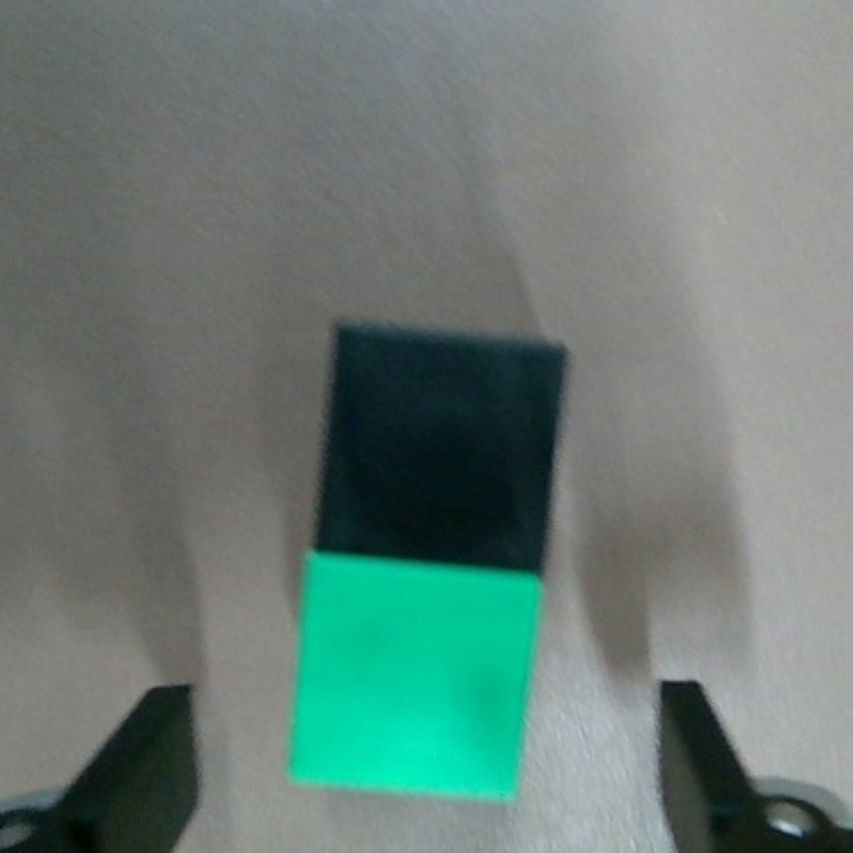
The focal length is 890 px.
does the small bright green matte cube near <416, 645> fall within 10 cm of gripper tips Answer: Yes
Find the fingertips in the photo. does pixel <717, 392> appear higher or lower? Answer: Higher
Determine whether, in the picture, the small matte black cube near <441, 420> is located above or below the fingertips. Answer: Above
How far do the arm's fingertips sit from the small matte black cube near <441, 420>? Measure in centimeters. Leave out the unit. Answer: 6.9
